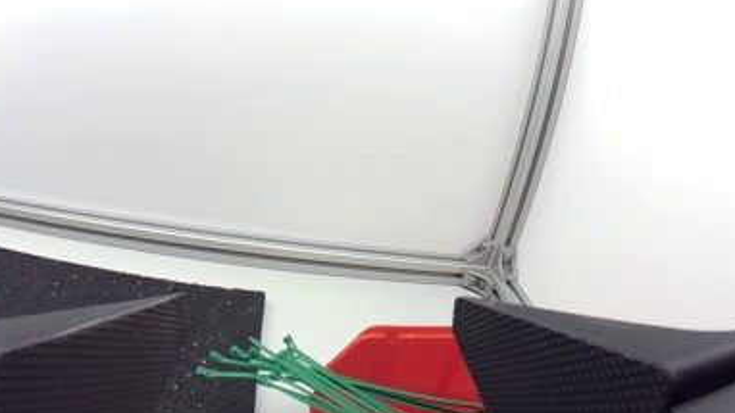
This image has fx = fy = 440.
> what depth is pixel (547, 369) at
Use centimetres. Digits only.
6.8
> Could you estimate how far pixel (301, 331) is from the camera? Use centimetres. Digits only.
53.5
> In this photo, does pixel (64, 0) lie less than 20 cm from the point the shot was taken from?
Nope
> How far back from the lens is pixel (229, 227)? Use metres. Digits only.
0.660
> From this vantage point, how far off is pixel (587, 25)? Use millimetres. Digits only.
536
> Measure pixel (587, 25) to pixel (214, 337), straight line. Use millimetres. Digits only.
646
